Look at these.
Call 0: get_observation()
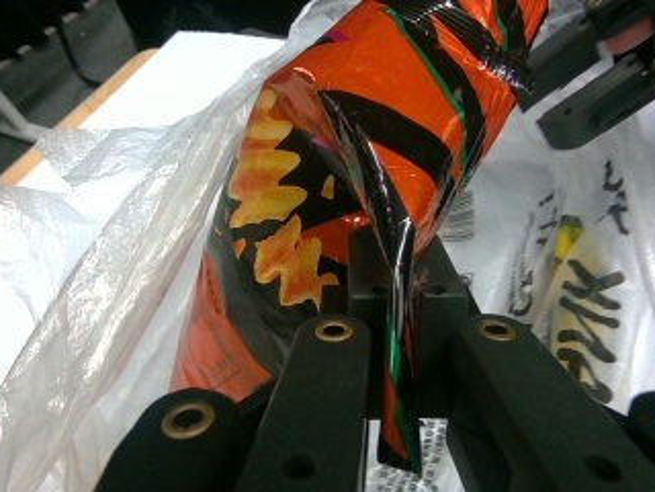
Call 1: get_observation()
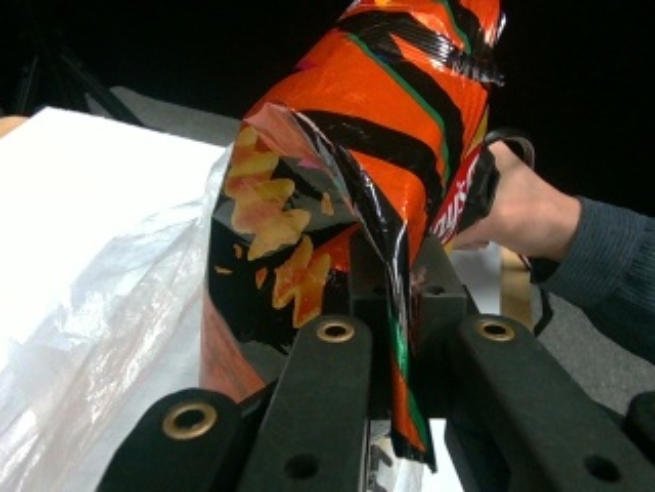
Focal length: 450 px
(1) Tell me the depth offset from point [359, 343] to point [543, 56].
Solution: 1004 mm
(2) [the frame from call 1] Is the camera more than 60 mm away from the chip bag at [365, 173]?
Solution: yes
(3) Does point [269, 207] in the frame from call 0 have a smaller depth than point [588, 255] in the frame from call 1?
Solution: yes
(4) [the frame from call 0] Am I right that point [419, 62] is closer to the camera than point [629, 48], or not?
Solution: yes
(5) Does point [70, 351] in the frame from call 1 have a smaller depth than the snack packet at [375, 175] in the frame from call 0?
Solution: no
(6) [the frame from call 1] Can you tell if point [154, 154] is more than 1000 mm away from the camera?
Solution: no
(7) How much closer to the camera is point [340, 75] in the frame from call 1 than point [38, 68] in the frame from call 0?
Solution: 1751 mm
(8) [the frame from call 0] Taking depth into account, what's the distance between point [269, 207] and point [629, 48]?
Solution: 188 mm
